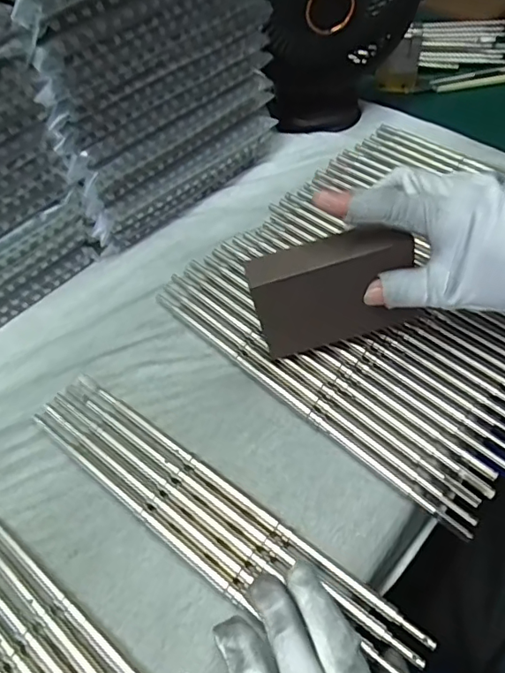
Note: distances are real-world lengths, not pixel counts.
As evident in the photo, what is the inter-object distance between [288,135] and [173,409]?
30.1cm

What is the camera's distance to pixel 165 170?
0.423 meters

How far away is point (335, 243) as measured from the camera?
310mm

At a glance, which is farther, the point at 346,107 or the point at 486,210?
the point at 346,107

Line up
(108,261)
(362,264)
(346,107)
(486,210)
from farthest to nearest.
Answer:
(346,107) → (108,261) → (362,264) → (486,210)

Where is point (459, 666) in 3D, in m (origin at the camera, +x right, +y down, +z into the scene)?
(0.166, 0.265, 0.422)

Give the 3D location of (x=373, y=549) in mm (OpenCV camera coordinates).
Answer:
(66, 116, 285)

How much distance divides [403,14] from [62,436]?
0.460m

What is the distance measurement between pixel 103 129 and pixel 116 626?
1.014 ft

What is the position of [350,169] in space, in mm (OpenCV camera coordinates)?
(89, -151, 474)

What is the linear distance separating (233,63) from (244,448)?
0.293m

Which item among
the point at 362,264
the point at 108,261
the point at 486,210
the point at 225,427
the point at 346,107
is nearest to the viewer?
the point at 486,210

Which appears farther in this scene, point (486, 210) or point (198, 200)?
point (198, 200)

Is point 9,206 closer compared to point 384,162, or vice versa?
point 9,206

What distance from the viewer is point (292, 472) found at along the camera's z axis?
312 millimetres

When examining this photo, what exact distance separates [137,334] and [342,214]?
18.3 centimetres

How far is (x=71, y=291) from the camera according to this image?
0.424 m

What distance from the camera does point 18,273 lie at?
0.398 m

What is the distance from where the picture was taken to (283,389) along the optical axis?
1.127ft

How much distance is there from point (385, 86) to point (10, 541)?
20.75 inches

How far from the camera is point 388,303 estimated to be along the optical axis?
31.0 centimetres

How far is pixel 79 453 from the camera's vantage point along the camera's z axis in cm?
33.2

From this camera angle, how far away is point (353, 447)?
1.036ft
